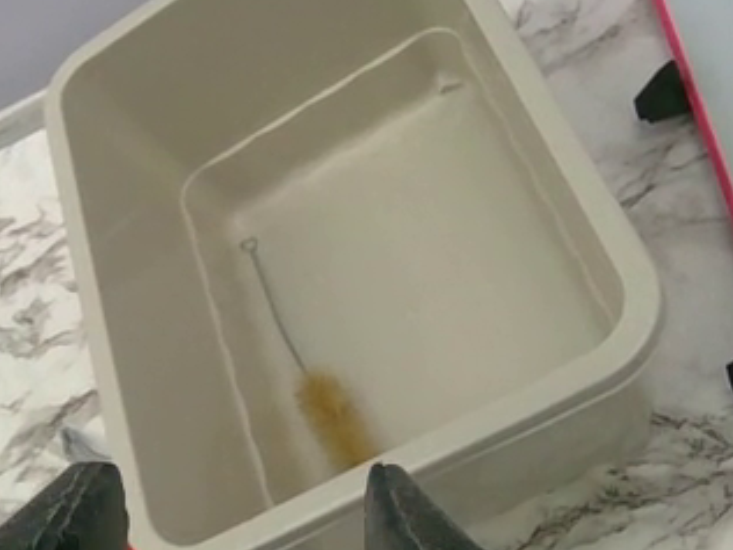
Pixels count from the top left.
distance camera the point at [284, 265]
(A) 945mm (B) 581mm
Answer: B
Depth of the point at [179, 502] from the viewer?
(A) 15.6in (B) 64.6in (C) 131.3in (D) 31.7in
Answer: A
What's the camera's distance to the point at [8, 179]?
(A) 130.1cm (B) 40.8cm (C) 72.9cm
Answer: C
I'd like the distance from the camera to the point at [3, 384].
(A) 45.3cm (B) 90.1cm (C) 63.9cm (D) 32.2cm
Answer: C
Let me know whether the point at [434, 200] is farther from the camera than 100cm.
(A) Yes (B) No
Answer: B
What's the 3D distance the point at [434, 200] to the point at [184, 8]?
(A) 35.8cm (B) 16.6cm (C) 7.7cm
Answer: B
